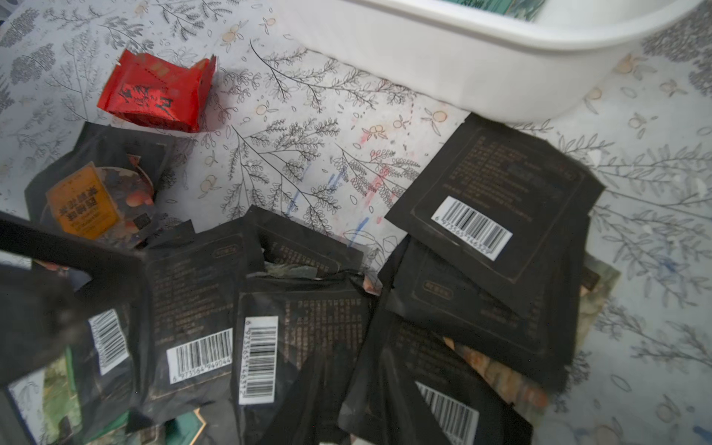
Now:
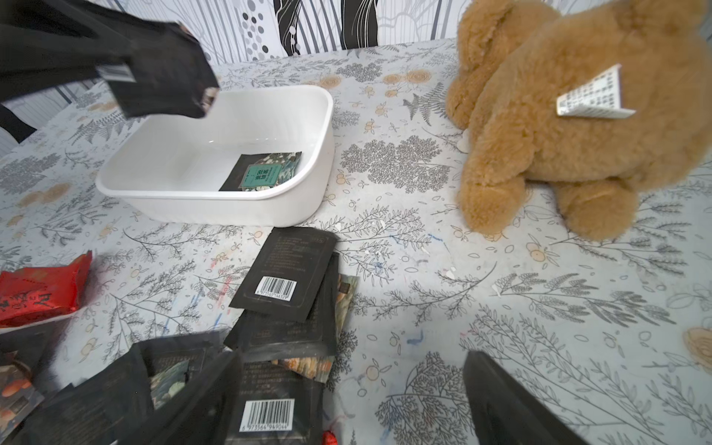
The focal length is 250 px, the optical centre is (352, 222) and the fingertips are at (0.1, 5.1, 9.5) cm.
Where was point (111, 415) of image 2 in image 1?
[225, 295]
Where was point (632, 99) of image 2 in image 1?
out of view
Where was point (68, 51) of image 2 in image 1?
out of view
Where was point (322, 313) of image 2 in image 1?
[548, 309]
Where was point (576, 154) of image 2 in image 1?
out of view
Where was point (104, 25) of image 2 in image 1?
out of view
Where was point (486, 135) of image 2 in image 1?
out of view
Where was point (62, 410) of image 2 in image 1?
[170, 262]
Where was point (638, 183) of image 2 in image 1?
out of view
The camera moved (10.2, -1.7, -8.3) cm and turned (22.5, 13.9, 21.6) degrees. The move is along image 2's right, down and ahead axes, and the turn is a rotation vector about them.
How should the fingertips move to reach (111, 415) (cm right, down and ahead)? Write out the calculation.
Match in image 1: (225, 295)
Lens distortion: small, but non-square pixels can throw off triangulation
Depth ~ 18.4 cm
Right of the camera ~ -17.8 cm
Down from the camera ~ 13.3 cm
From the fingertips = (right, down, depth) - fingertips = (-17.8, 13.3, 18.4) - (0.1, 5.1, 9.5) = (-17.9, 8.2, 8.9) cm
Would closing now pinch that exact spot? no
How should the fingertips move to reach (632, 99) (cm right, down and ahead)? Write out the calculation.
Match in image 1: out of view, so can't triangulate
Depth ~ 13.1 cm
Right of the camera ~ 14.7 cm
Down from the camera ~ -6.0 cm
From the fingertips = (right, down, depth) - fingertips = (14.7, -6.0, 13.1) - (0.1, 5.1, 9.5) = (14.6, -11.1, 3.6) cm
Would closing now pinch that exact spot? no
